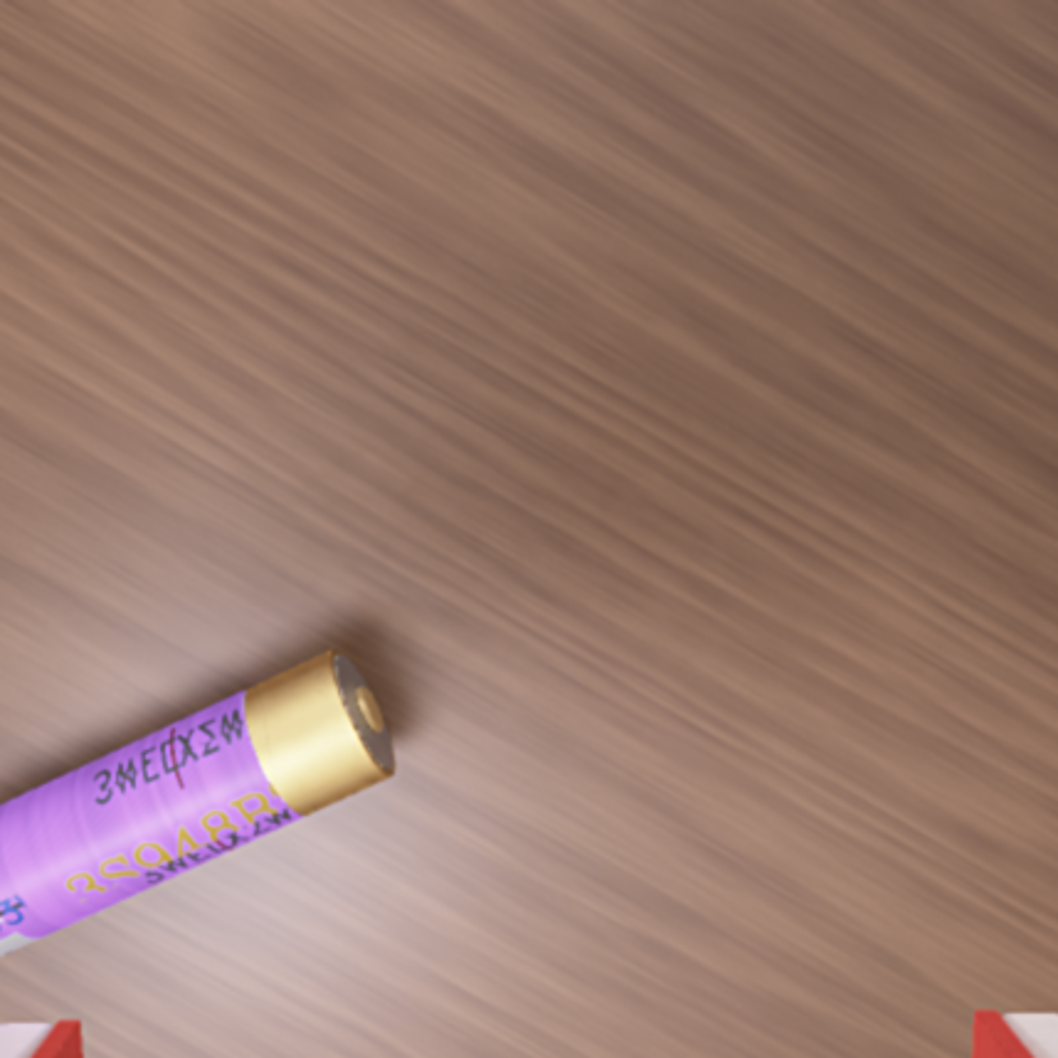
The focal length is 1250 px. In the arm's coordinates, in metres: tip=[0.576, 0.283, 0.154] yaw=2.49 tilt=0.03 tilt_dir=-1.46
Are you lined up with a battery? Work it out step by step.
Battery: pixel (154, 810)
Going straight down, the gripper lands at: (530, 819)
Error right in the picture ≈ -0.053 m
Error up in the picture ≈ 0.009 m
Picture right, in the arm's axes = (cos(yaw), sin(yaw)) = (cos(2.49), sin(2.49)) = (-0.795, 0.606)
Picture up, in the arm's axes = (-sin(yaw), cos(yaw)) = (-0.606, -0.795)
Move = error right * picture right + error up * picture up = -0.053 * (-0.795, 0.606) + 0.009 * (-0.606, -0.795) = (0.037, -0.039) m
New position = tip + move = (0.576, 0.283) + (0.037, -0.039) = (0.613, 0.244) m
Distance to move = sqrt(0.037^2 + (-0.039)^2) = 0.054 m
Lined up (within 0.02 m)? 0.054 >= 0.02, so no
